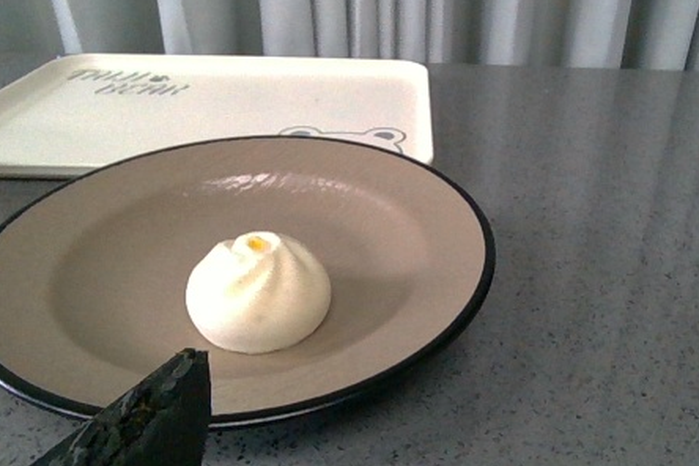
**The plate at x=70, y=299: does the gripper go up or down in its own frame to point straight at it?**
down

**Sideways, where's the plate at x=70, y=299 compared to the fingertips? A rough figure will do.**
left by 149 millimetres

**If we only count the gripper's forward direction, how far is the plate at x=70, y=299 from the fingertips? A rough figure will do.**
138 millimetres

